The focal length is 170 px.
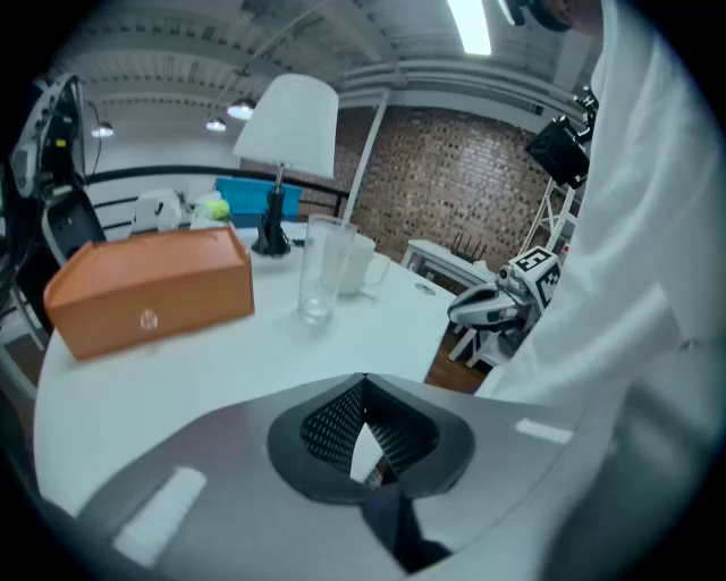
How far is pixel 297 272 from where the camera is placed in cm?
32.1

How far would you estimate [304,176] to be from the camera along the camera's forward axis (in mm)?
2783

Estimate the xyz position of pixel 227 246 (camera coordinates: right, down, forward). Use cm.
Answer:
(-16.6, -5.1, 17.4)

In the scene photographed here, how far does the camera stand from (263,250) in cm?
34.1

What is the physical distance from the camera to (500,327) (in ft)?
0.81

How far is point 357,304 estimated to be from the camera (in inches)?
11.47

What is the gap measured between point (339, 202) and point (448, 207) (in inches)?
58.52

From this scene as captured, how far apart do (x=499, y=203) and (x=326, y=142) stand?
6.723 ft

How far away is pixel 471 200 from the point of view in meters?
1.60

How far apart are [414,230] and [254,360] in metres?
2.19

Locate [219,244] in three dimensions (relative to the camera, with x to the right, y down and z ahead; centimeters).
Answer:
(-17.9, -5.5, 17.3)

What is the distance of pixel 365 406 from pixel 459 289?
2106 mm

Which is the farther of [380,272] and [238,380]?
[380,272]

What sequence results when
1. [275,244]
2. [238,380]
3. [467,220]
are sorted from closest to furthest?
[238,380], [275,244], [467,220]

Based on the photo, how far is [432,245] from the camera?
5.049 feet

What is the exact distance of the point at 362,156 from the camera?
2074mm

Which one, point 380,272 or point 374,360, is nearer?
point 374,360

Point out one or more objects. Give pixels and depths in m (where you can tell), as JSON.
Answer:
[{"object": "mug", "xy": [366, 262], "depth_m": 0.288}, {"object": "glass", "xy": [323, 270]}]
